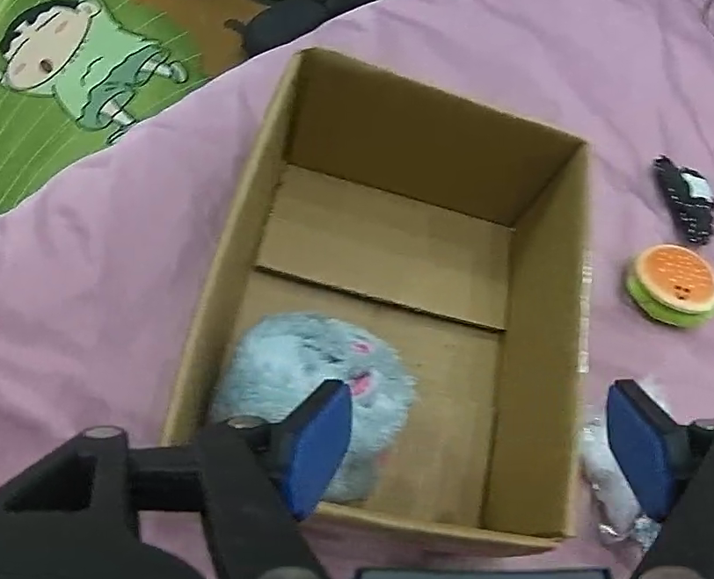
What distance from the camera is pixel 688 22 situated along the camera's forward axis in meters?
0.53

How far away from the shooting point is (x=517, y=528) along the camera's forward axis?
10.74 inches

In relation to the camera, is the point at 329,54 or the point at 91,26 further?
the point at 91,26

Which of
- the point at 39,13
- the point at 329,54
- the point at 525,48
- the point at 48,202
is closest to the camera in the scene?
the point at 329,54

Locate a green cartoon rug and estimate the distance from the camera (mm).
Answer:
(47, 63), 894 mm

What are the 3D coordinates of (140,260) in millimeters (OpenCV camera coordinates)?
(-115, -13, 332)

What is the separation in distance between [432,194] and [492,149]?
55 millimetres

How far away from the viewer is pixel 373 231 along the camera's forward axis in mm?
371

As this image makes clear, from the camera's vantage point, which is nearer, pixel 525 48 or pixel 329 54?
pixel 329 54

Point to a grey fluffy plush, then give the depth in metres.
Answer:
(304, 364), 0.257 metres

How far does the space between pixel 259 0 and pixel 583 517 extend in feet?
3.25

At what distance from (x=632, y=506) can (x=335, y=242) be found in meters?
0.22

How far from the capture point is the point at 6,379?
0.949ft

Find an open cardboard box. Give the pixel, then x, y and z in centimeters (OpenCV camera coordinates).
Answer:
[547,266], at (9.6, -1.1, 32.3)

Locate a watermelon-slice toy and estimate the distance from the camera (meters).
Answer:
(673, 285), 0.368 meters

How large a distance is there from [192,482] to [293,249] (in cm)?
26.4

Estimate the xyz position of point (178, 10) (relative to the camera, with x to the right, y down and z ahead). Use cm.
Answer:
(-31.2, -44.9, 99.3)

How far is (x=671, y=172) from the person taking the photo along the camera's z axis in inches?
16.80

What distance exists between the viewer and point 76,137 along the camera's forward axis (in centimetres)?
86.0

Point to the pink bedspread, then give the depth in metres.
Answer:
(47,285), 0.312 metres

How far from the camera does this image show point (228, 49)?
98.4 cm

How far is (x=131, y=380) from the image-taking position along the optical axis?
0.31 meters
